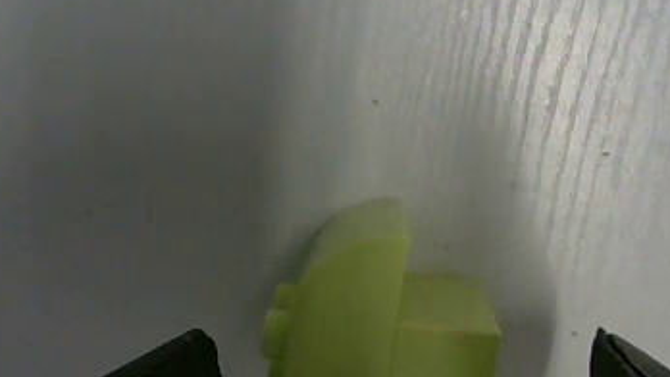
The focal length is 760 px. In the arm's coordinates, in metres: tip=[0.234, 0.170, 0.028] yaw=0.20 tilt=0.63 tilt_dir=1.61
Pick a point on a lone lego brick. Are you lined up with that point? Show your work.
Lone lego brick: at (382, 370)
Where the gripper would land if it went straight down: (401, 349)
Offset right in the picture ≈ -0.005 m
Offset up in the picture ≈ 0.002 m
Picture right, in the arm's axes = (cos(yaw), sin(yaw)) = (cos(0.20), sin(0.20)) = (0.980, 0.199)
Picture up, in the arm's axes = (-sin(yaw), cos(yaw)) = (-0.199, 0.980)
Move = offset right × picture right + offset up × picture up = -0.005 × (0.980, 0.199) + 0.002 × (-0.199, 0.980) = (-0.005, 0.001) m
Target = tip + move = (0.234, 0.170) + (-0.005, 0.001) = (0.229, 0.171) m
Length of the move = √((-0.005)² + 0.001²) = 0.005 m
Lined up (within 0.02 m)? 0.005 < 0.02, so yes
